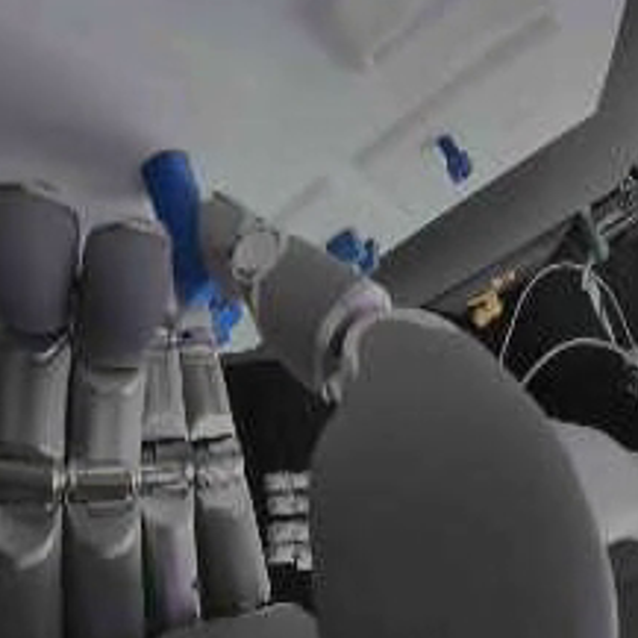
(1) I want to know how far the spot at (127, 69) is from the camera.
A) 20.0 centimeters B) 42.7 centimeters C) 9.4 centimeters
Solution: C) 9.4 centimeters
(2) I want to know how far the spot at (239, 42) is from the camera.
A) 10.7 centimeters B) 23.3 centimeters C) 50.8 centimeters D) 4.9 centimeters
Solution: A) 10.7 centimeters
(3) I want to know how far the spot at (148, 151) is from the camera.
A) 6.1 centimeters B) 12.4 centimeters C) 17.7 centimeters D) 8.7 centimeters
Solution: B) 12.4 centimeters
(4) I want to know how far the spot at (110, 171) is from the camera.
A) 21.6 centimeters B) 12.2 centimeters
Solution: B) 12.2 centimeters
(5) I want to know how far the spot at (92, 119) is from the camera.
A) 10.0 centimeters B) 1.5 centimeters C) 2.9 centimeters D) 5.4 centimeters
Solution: A) 10.0 centimeters
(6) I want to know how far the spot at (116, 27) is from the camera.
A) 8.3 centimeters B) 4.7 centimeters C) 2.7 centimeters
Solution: A) 8.3 centimeters
